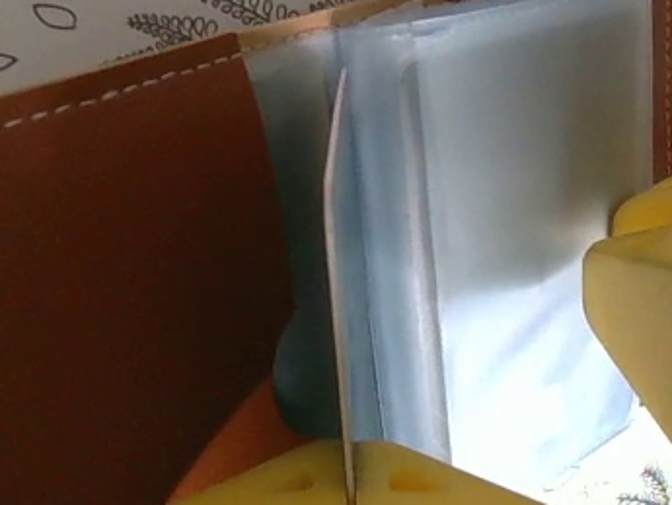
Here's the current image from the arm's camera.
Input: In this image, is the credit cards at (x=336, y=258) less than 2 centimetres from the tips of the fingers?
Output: no
